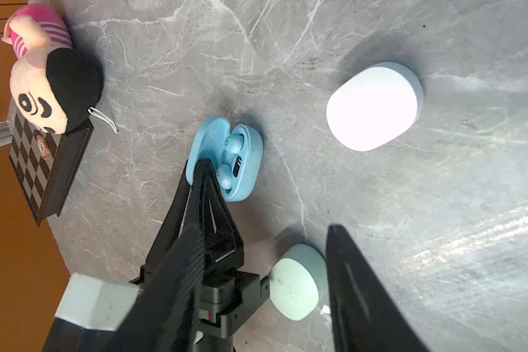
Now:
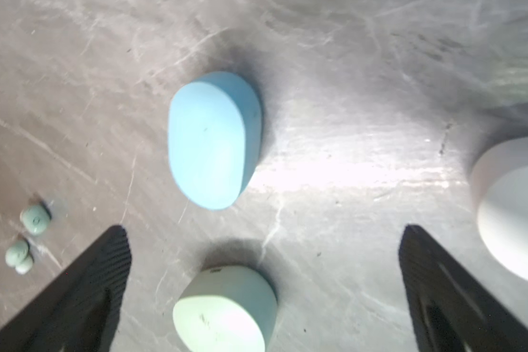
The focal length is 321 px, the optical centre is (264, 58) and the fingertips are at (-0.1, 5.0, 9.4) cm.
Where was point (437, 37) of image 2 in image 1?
[308, 59]
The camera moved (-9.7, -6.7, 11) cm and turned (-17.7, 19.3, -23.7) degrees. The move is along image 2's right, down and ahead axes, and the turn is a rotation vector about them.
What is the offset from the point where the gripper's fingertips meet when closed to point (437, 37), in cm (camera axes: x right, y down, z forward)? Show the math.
In image 1: (308, 59)
Lens distortion: small
Without the rotation = (308, 59) rotated by (17.7, -19.3, 23.7) degrees = (218, -46)
Shift in x = 218 - 437 = -219 px
Pixels from centre = 218 - 264 = -46 px
Depth = (focal length * move right - pixels from centre * move ahead) / shift = (321 * (-9.7) - (-46) * 11) / (-219) = (-3113.7 - (-506)) / (-219) = -2607.7 / (-219) = 11.9 cm
Right of the camera = (x - centre x) * depth / focal length = (437 - 264) * 11.9 / 321 = 6.4 cm
Down from the camera = (y - centre y) * depth / focal length = (37 - 58) * 11.9 / 321 = -0.8 cm
From the fingertips = (right, down, depth) - fingertips = (6.4, -0.8, 11.9) - (-0.1, 5.0, 9.4) = (6.5, -5.8, 2.5) cm
Between the fingers? no
